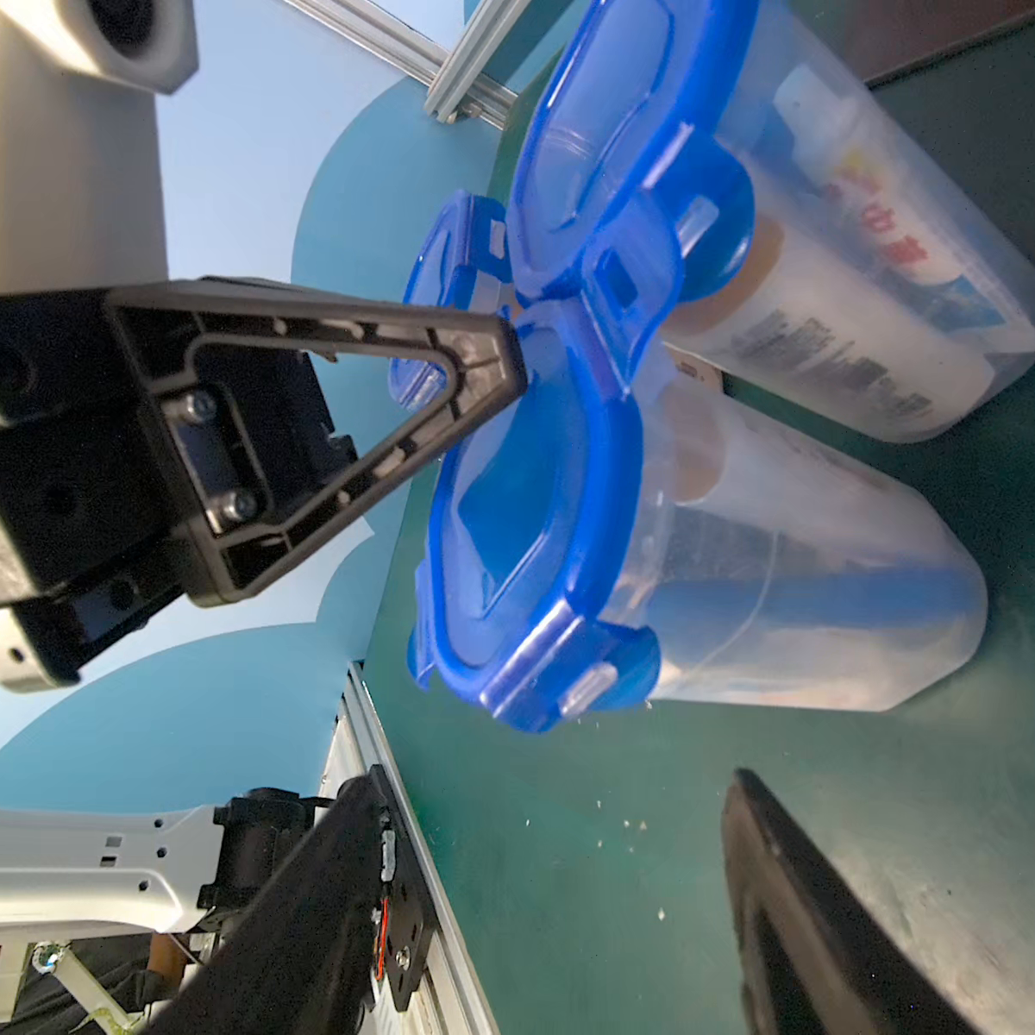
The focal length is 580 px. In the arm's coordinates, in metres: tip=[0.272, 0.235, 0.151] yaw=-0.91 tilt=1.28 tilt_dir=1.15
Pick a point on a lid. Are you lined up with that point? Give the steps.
Lid: pixel (540, 479)
Going straight down, the gripper lands at: (983, 839)
Error right in the picture ~ 0.008 m (measured parallel to the ground, though from here the point appears left of the landing spot)
Error up in the picture ~ 0.054 m
Picture right, in the arm's axes = (cos(yaw), sin(yaw)) = (cos(-0.91), sin(-0.91)) = (0.614, -0.790)
Picture up, in the arm's axes = (-sin(yaw), cos(yaw)) = (0.790, 0.614)
Move = error right * picture right + error up * picture up = 0.008 * (0.614, -0.790) + 0.054 * (0.790, 0.614) = (0.048, 0.027) m
Goal = tip + move = (0.272, 0.235) + (0.048, 0.027) = (0.320, 0.262) m
Length of the move = sqrt(0.048**2 + 0.027**2) = 0.055 m
Lined up (within 0.02 m)? 0.055 >= 0.02, so no
